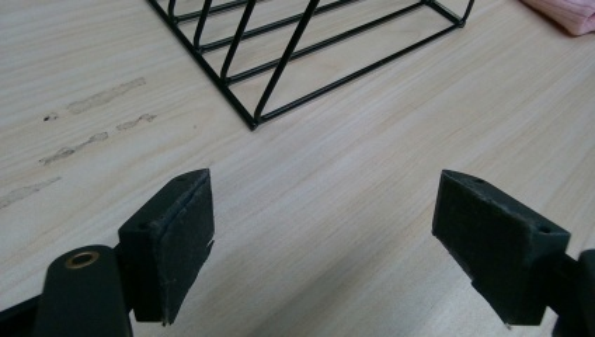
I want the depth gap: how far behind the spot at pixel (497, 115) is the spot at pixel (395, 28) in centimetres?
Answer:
3.3 centimetres
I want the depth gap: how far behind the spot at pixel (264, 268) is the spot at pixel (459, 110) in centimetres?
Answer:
6.2 centimetres
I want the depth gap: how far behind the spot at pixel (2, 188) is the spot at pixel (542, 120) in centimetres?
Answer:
6.4 centimetres
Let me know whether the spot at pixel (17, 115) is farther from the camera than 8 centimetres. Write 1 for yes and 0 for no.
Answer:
1
